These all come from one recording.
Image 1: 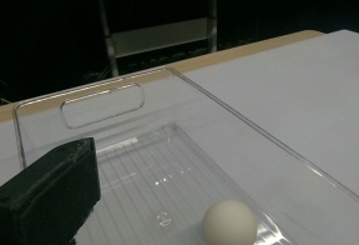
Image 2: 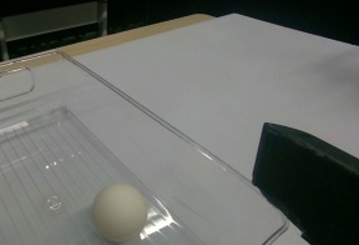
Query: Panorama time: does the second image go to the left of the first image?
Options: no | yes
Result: no
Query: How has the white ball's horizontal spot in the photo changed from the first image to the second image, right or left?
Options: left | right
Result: left
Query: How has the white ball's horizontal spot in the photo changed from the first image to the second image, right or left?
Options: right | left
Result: left
